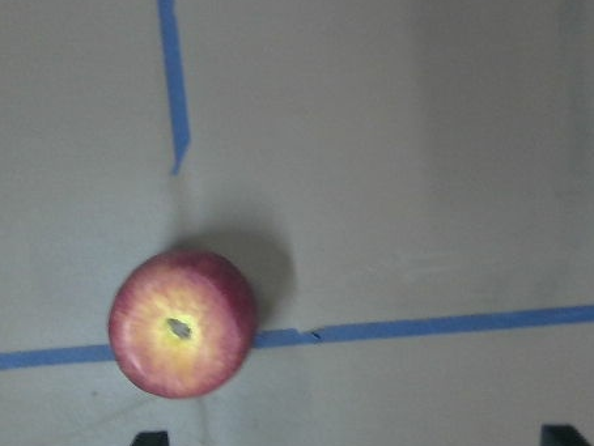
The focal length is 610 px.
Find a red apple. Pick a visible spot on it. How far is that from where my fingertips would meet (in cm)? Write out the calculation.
Where the fingertips would meet: at (351, 441), depth ≈ 16.0 cm
Red apple: at (182, 319), depth ≈ 29.1 cm
Ahead = object depth - fingertip depth = 29.1 - 16.0 = 13.1 cm
Right of the fingertips ≈ -7.1 cm
Down from the fingertips ≈ -1.1 cm
Distance = sqrt(ahead^2 + right^2 + down^2) = sqrt(13.1^2 + (-7.1)^2 + (-1.1)^2) = 14.9 cm
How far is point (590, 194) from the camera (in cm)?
33.5
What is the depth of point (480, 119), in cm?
33.3
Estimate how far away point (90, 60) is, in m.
0.339
